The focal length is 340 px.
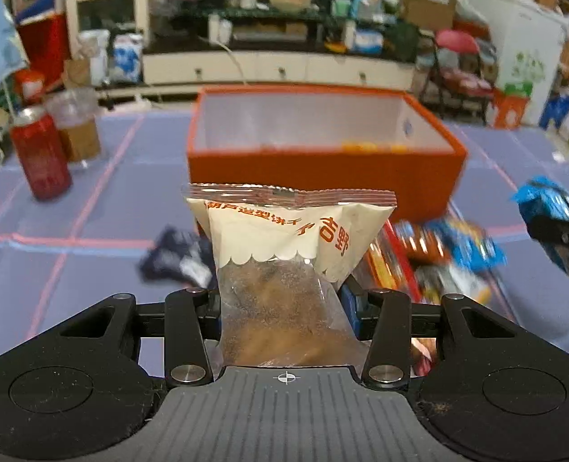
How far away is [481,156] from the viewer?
52.5 centimetres

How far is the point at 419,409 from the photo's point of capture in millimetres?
54

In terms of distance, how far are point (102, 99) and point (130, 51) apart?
28.8cm

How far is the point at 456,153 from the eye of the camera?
311 millimetres

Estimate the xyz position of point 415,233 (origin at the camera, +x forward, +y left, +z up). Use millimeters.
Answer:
(293, -120, -3)

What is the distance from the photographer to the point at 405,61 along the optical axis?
146.3 cm

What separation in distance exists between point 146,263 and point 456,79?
4.955 ft

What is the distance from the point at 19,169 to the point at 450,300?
59.6 centimetres

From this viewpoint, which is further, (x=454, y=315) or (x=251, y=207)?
(x=251, y=207)

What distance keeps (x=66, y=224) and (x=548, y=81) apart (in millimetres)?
2517

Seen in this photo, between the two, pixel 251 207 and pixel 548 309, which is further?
pixel 548 309

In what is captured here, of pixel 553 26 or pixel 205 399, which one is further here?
pixel 553 26

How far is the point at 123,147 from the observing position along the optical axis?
47.6 cm

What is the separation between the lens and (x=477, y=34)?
143.4 centimetres

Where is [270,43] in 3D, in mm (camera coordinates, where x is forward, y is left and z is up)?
(1448, 70, 903)

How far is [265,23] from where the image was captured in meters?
1.453

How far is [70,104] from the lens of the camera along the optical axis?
0.368m
